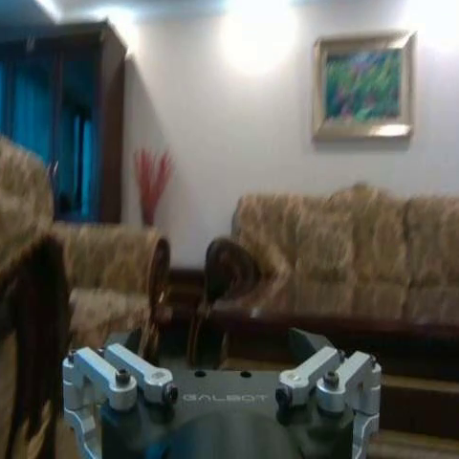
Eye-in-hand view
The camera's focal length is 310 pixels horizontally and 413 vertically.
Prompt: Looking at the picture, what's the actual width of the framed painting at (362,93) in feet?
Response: 2.6

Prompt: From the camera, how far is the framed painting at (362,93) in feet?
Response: 8.8

